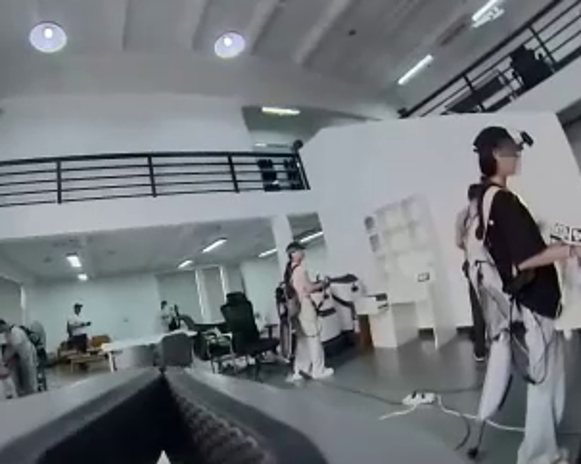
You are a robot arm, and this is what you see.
nearer of point [334, 10] and point [269, 54]: Point [334, 10].
estimated depth of point [348, 200]: 16.2 ft.
measured depth of point [397, 300]: 13.4 ft.
